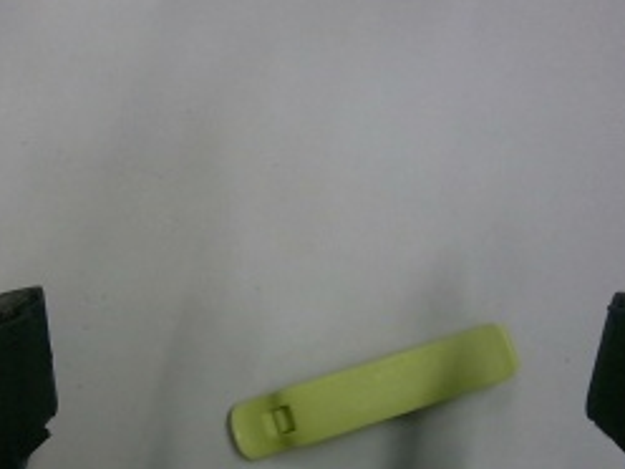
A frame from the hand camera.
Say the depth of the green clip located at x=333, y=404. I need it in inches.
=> It's about 4.7 in away.
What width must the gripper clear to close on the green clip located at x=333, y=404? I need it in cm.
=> About 1.3 cm.
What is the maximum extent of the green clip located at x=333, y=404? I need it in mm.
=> Maybe 67 mm.
